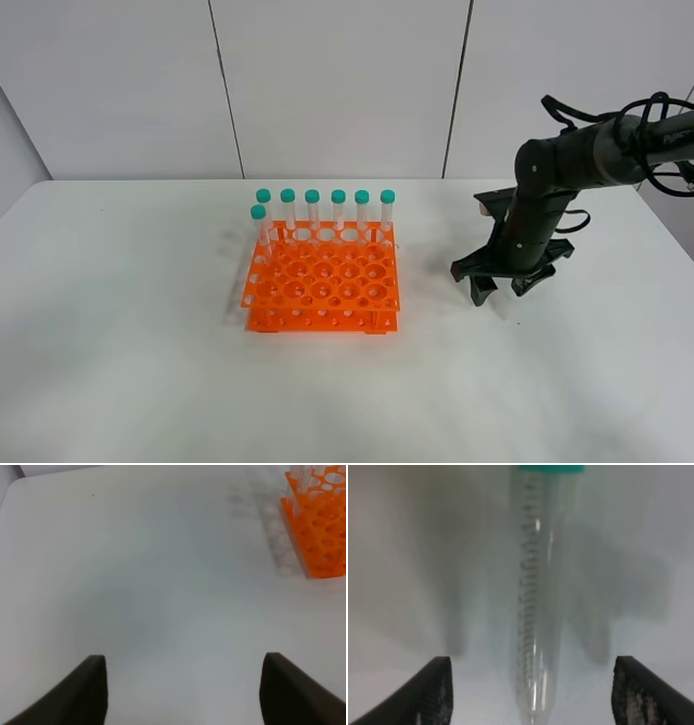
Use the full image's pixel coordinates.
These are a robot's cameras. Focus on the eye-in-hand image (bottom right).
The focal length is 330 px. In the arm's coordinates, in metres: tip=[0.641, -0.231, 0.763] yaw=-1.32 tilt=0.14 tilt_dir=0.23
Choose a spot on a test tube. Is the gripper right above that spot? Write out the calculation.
Test tube: at (534, 606)
Where the gripper would land: (526, 658)
Gap right in the image ≈ 0.003 m
Gap up in the image ≈ 0.023 m
Image right, in the arm's axes = (cos(yaw), sin(yaw)) = (cos(-1.32), sin(-1.32)) = (0.248, -0.969)
Image up, in the arm's axes = (-sin(yaw), cos(yaw)) = (0.969, 0.248)
Move = gap right * image right + gap up * image up = 0.003 * (0.248, -0.969) + 0.023 * (0.969, 0.248) = (0.023, 0.003) m
Goal = tip + move = (0.641, -0.231) + (0.023, 0.003) = (0.664, -0.228) m
Length of the move = sqrt(0.023^2 + 0.003^2) = 0.023 m
Lined up (within 0.02 m)? 0.023 >= 0.02, so no
